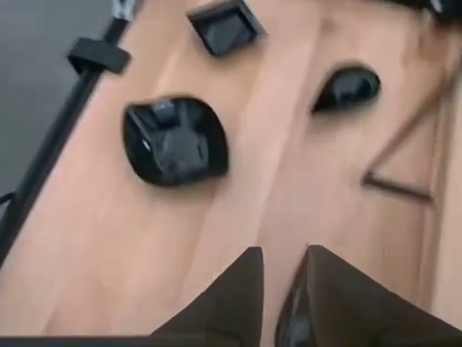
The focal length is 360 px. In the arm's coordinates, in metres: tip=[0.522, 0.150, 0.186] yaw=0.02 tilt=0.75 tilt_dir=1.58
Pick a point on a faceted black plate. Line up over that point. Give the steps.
Faceted black plate: at (174, 132)
Going straight down, the gripper lands at: (265, 315)
Offset right in the image ≈ -0.078 m
Offset up in the image ≈ 0.148 m
Image right, in the arm's axes = (cos(yaw), sin(yaw)) = (cos(0.02), sin(0.02)) = (1.000, 0.020)
Image up, in the arm's axes = (-sin(yaw), cos(yaw)) = (-0.020, 1.000)
Move = offset right × image right + offset up × image up = -0.078 × (1.000, 0.020) + 0.148 × (-0.020, 1.000) = (-0.081, 0.146) m
New position = tip + move = (0.522, 0.150) + (-0.081, 0.146) = (0.441, 0.296) m
Distance to move = √((-0.081)² + 0.146²) = 0.167 m
Lined up already (within 0.02 m)? 0.167 ≥ 0.02, so no
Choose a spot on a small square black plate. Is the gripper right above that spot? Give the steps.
Small square black plate: at (226, 24)
Going straight down, the gripper lands at: (265, 315)
Offset right in the image ≈ -0.039 m
Offset up in the image ≈ 0.284 m
Image right, in the arm's axes = (cos(yaw), sin(yaw)) = (cos(0.02), sin(0.02)) = (1.000, 0.020)
Image up, in the arm's axes = (-sin(yaw), cos(yaw)) = (-0.020, 1.000)
Move = offset right × image right + offset up × image up = -0.039 × (1.000, 0.020) + 0.284 × (-0.020, 1.000) = (-0.045, 0.283) m
New position = tip + move = (0.522, 0.150) + (-0.045, 0.283) = (0.477, 0.433) m
Distance to move = √((-0.045)² + 0.283²) = 0.287 m
Lined up (within 0.02 m)? 0.287 ≥ 0.02, so no
